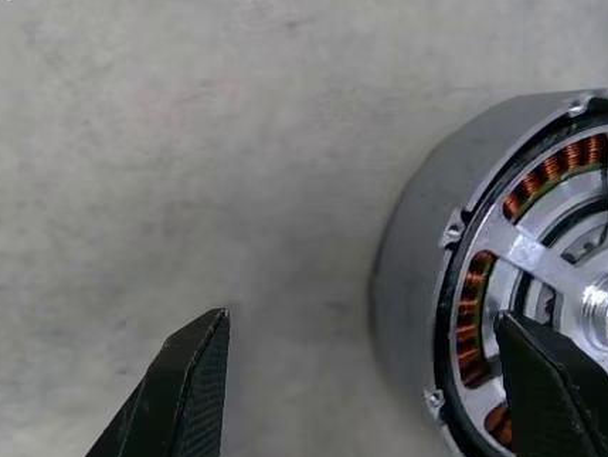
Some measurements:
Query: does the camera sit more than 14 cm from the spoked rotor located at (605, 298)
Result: No.
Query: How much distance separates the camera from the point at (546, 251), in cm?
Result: The distance from the camera to the point at (546, 251) is 10.6 cm.
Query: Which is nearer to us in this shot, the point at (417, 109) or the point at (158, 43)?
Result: Of the two, the point at (417, 109) and the point at (158, 43), the one nearest the camera is the point at (158, 43).
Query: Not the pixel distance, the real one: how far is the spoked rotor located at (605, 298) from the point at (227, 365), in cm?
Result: From the spoked rotor located at (605, 298) to the point at (227, 365) it is 7.5 cm.
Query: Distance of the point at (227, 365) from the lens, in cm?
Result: Along the camera's viewing axis, the point at (227, 365) is 10.8 cm out.
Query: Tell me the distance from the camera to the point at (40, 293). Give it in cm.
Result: The camera's distance to the point at (40, 293) comes out to 9.5 cm.
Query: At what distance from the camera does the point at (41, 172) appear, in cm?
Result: The point at (41, 172) lies at roughly 9.3 cm from the camera.
